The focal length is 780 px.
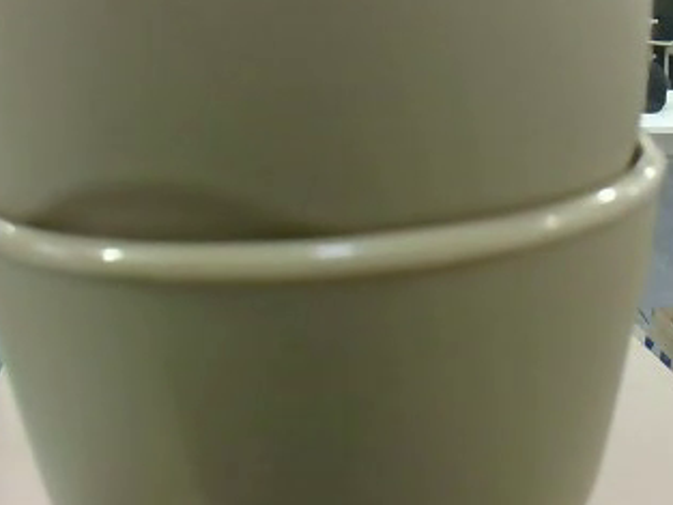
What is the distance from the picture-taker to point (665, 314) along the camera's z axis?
235.3 cm

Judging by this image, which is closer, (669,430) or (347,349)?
(347,349)

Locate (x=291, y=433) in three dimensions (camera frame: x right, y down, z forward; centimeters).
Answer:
(-0.4, 1.5, 6.1)

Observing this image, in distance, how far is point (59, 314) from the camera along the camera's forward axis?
6.0 centimetres

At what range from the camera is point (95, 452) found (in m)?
0.066

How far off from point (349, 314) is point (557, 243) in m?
0.018

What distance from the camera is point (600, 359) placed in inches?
2.75

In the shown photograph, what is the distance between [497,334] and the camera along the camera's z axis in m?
0.061

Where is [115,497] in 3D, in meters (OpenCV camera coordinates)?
(-0.021, 0.023, 0.068)

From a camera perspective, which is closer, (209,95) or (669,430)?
(209,95)

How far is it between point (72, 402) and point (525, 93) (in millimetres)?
46

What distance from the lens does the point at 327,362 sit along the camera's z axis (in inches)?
2.29

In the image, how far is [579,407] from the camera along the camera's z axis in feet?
0.232

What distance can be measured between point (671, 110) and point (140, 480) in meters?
2.178

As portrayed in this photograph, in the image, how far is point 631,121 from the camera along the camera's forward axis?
0.064 meters

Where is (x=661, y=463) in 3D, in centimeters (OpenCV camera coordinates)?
(23.6, 14.9, 50.9)

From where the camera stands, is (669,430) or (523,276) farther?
(669,430)

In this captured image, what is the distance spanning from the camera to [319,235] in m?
0.056

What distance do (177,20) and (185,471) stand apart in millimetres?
37
